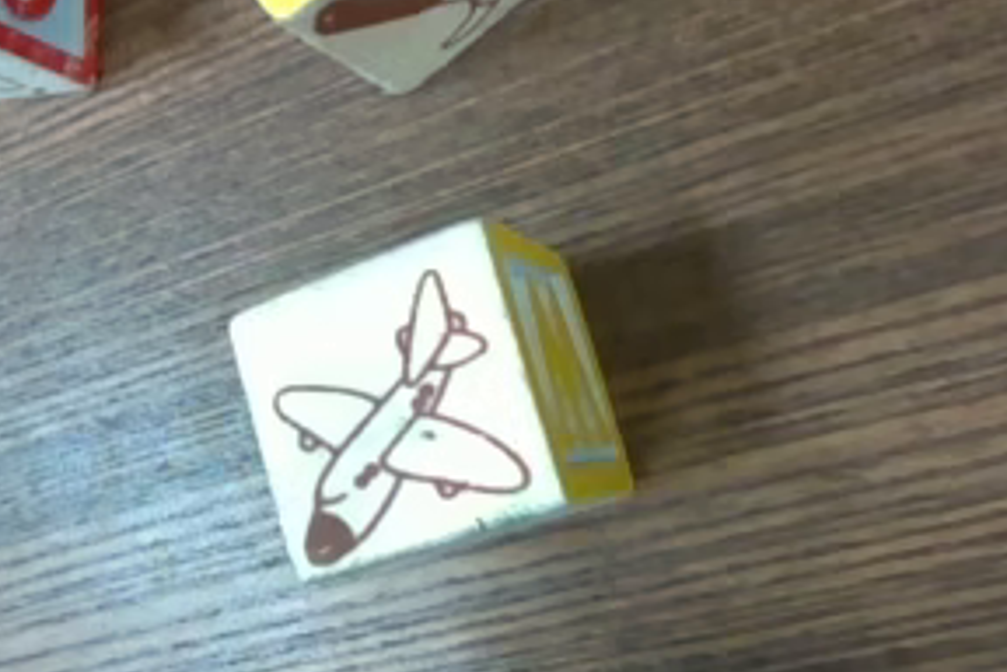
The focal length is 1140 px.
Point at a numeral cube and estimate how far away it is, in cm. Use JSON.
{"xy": [421, 376], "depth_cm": 11.3}
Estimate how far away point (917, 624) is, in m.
0.125
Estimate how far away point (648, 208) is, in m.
0.136
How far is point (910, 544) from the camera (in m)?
0.125
